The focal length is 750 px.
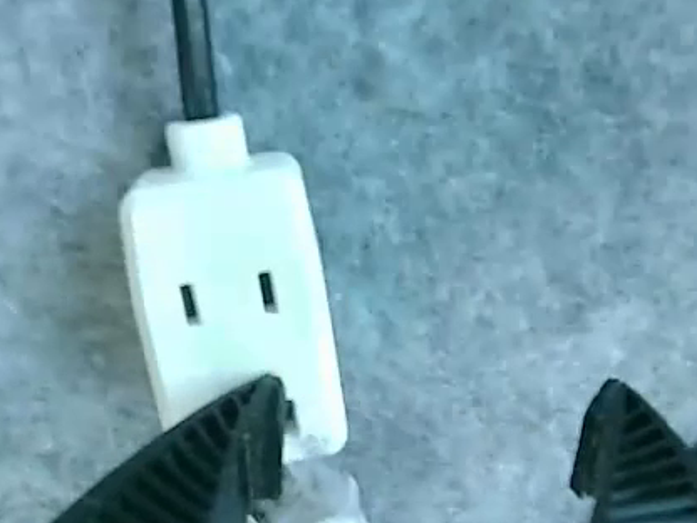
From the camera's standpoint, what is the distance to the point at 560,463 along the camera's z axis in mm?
143

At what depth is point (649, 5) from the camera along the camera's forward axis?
0.377 feet

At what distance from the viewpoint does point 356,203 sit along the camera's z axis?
0.406ft

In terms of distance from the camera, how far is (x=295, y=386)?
0.130m

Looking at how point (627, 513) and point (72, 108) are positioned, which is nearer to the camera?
point (627, 513)

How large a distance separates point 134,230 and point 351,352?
0.043 metres

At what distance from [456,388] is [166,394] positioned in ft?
0.167

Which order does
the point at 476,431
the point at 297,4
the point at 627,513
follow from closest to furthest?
the point at 627,513 → the point at 297,4 → the point at 476,431

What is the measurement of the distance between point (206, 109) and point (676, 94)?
0.240 feet

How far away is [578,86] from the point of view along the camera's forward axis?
11.9 cm

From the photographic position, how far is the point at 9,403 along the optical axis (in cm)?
13.1

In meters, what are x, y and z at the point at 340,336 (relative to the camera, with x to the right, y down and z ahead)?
(-0.001, 0.013, 0.133)

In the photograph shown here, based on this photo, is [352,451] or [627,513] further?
[352,451]

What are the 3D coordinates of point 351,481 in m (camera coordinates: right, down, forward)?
(0.000, 0.041, 0.142)

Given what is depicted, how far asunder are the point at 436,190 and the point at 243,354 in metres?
0.043

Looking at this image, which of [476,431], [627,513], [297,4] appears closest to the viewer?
[627,513]

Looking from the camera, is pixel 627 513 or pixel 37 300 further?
pixel 37 300

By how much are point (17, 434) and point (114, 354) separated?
0.024 meters

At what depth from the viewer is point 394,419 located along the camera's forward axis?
5.43 inches

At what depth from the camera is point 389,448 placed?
140 mm

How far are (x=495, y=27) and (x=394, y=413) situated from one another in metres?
0.068

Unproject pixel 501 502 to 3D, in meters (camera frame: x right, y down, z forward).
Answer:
(0.029, 0.046, 0.145)

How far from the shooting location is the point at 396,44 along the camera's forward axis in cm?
11.5
